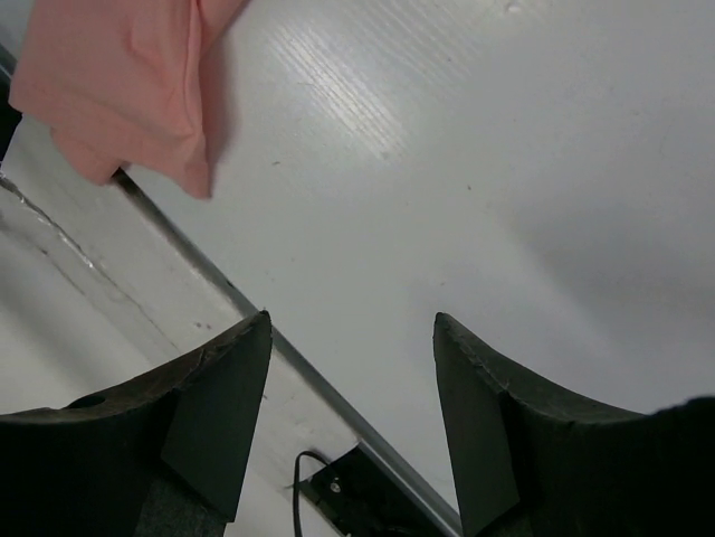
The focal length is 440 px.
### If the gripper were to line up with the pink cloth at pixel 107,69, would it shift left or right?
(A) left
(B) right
A

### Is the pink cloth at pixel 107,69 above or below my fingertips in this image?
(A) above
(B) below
A

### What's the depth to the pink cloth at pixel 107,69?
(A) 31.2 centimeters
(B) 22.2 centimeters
A

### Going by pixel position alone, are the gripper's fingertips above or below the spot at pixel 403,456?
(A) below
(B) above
B

